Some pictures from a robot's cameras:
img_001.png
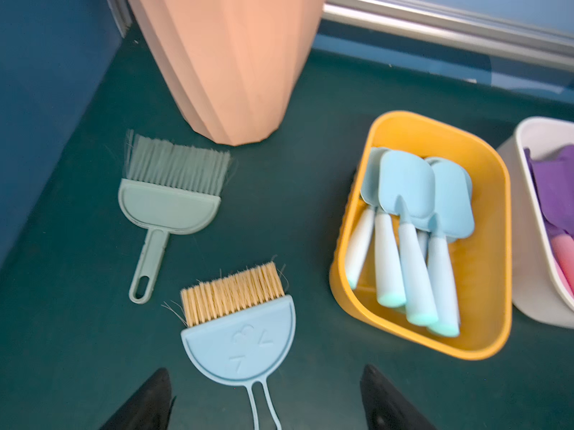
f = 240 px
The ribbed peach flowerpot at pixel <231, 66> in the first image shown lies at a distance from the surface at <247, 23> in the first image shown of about 0.037 m.
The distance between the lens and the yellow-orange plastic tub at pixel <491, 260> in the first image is 0.262 m.
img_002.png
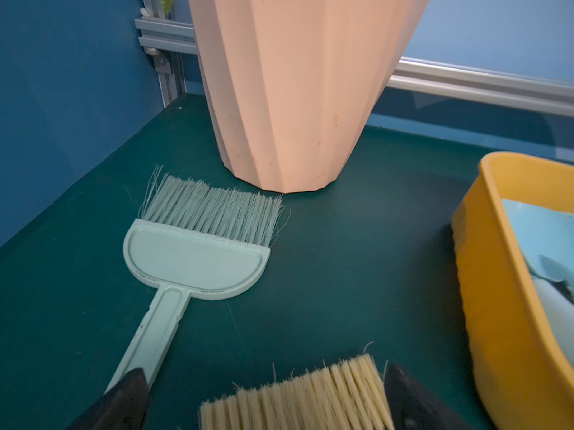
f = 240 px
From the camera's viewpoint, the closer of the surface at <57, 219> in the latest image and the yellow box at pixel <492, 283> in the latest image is the yellow box at pixel <492, 283> in the latest image.
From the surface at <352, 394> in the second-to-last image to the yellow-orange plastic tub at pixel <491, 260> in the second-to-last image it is 0.191 m.
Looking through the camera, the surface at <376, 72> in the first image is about 0.419 m away.
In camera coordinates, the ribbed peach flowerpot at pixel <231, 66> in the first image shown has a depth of 0.218 m.
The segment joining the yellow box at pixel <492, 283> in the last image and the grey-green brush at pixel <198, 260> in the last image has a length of 0.192 m.
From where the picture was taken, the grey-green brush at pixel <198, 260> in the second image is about 0.172 m away.
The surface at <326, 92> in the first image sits 0.384 m from the camera.
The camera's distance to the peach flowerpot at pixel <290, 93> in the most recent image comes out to 0.176 m.
